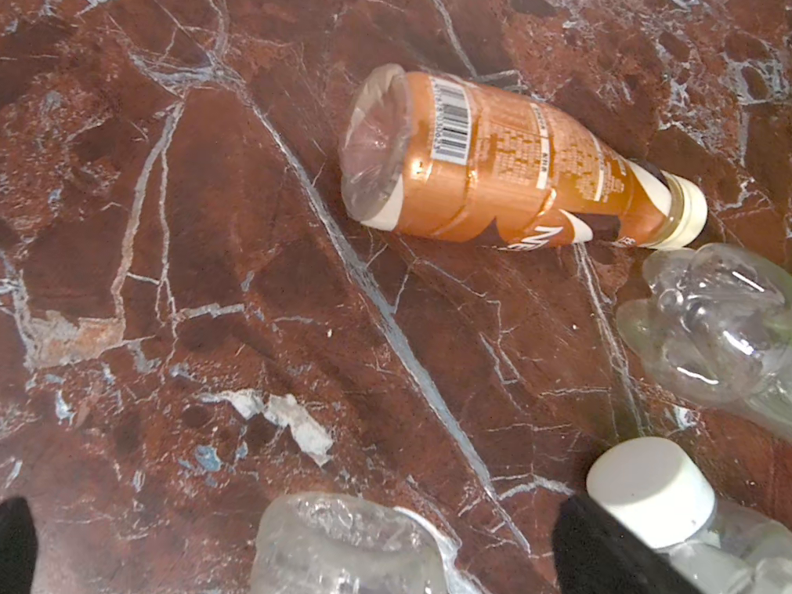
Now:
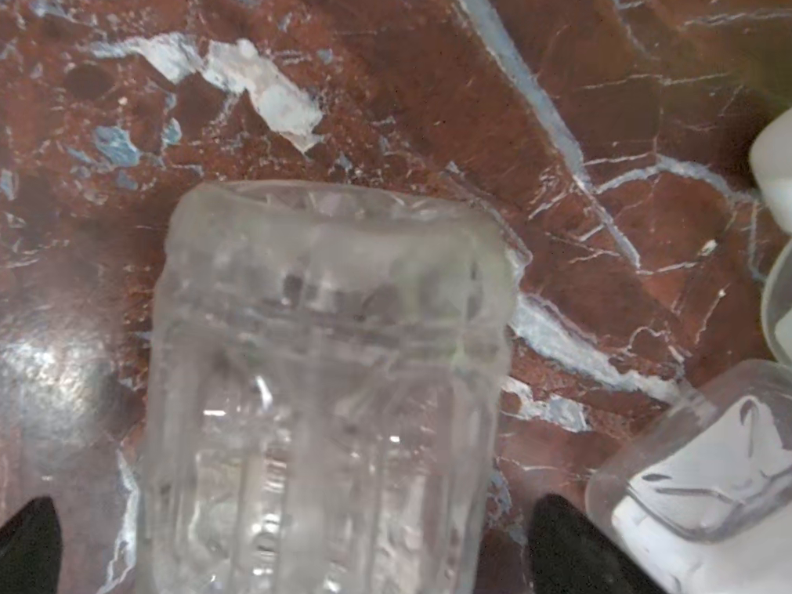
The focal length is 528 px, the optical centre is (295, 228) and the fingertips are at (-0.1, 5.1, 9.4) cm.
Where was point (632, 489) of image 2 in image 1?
out of view
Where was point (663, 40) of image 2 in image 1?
[531, 403]
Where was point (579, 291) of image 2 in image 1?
[493, 569]
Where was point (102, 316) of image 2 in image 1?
[183, 578]
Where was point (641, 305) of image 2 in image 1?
[533, 581]
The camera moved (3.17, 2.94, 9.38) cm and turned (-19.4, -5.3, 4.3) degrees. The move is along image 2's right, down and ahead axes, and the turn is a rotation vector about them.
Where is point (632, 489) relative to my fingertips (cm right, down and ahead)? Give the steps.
Match in image 1: out of view, so can't triangulate
Depth by eye ≈ 13.3 cm
Right of the camera ≈ 8.5 cm
Down from the camera ≈ 6.1 cm
Offset = (right, down, depth) - fingertips = (8.5, 6.1, 13.3) - (-0.1, 5.1, 9.4) = (8.6, 1.0, 3.9) cm
Would closing now pinch that exact spot? no
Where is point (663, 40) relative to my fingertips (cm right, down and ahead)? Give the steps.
Match in image 1: (531, 403)
Lens distortion: small, but non-square pixels can throw off triangulation
Depth by eye ≈ 13.7 cm
Right of the camera ≈ 9.6 cm
Down from the camera ≈ -4.6 cm
Offset = (right, down, depth) - fingertips = (9.6, -4.6, 13.7) - (-0.1, 5.1, 9.4) = (9.7, -9.7, 4.3) cm
Would closing now pinch that exact spot? no
